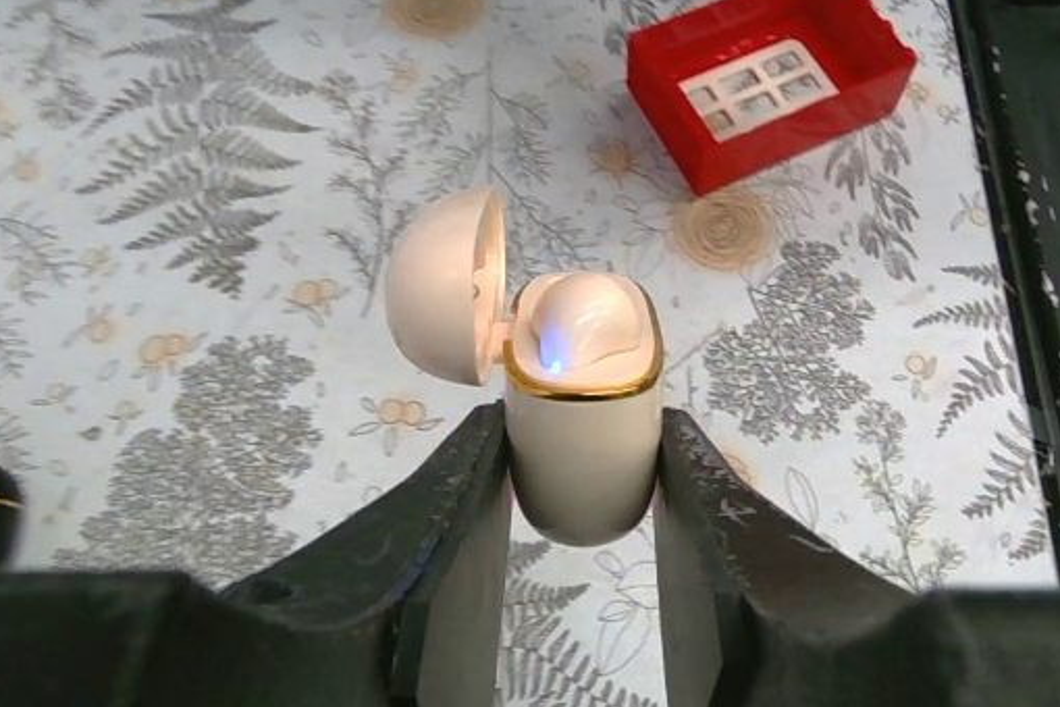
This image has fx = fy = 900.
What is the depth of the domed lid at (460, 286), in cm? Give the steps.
Physical size ≈ 1.6 cm
Edge pixels: (385, 286), (504, 286)
Size in the image = 504 - 385 = 119 px
Distance = focal length * physical size / size in the image = 900 * 1.6 / 119 = 12.1 cm
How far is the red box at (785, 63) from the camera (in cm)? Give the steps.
Physical size ≈ 10.6 cm
Edge pixels: (648, 122), (886, 21)
Size in the image = sqrt((886 - 648)^2 + (122 - 21)^2) = 259 px
Distance = focal length * physical size / size in the image = 900 * 10.6 / 259 = 36.8 cm
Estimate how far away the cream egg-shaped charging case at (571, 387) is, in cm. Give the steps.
Physical size ≈ 5.0 cm
Edge pixels: (434, 205), (651, 492)
Size in the image = sqrt((651 - 434)^2 + (492 - 205)^2) = 360 px
Distance = focal length * physical size / size in the image = 900 * 5.0 / 360 = 12.5 cm
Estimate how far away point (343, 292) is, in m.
0.346
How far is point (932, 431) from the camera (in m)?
0.320
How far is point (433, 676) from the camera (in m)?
0.078
